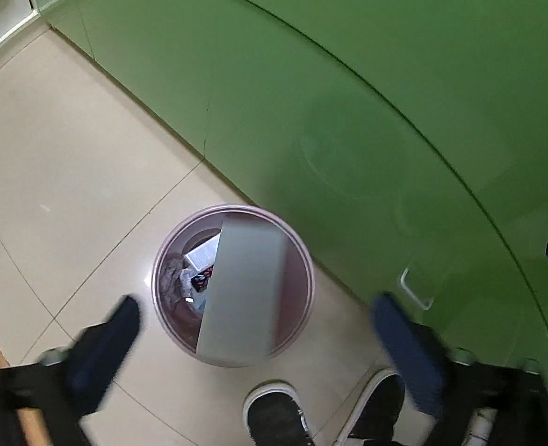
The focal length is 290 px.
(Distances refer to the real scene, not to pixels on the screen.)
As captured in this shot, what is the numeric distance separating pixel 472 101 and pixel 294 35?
0.460 ft

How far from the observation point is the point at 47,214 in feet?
1.549

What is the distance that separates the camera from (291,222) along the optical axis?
0.486 metres

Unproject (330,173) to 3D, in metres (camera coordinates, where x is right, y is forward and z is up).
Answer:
(0.063, 0.307, 0.054)

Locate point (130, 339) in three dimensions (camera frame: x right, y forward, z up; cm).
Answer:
(-5.4, 9.3, -4.5)

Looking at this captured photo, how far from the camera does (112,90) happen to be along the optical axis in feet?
1.862

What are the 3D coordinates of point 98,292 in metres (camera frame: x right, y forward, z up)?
(-0.338, 0.472, -0.137)

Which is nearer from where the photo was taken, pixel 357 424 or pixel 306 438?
pixel 306 438

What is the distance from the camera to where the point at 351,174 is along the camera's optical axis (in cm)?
28.5

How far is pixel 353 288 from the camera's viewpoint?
1.724ft

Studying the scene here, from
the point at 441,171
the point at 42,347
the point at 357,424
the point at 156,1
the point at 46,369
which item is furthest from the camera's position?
the point at 357,424

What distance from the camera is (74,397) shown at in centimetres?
5.3

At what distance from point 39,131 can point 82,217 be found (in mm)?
275

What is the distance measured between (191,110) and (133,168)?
223mm

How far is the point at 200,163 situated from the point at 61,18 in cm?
55.3

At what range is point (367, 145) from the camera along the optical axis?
238 millimetres

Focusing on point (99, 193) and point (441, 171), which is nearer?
point (441, 171)

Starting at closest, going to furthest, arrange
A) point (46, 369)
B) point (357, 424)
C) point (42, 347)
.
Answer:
point (46, 369) → point (42, 347) → point (357, 424)

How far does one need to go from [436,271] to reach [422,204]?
0.107m

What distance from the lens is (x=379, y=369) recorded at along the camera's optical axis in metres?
0.579

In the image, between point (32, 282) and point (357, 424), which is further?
point (357, 424)

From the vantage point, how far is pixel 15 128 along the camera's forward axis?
1.572 ft

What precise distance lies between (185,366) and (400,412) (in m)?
0.531
